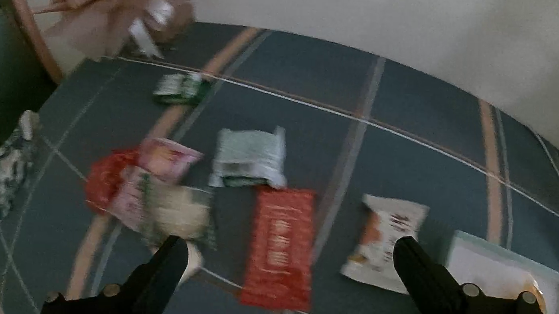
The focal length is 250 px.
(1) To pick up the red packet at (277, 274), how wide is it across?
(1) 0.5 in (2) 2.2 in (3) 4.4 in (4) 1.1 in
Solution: 2
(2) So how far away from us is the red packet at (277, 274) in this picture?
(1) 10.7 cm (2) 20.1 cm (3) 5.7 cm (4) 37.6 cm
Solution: 2
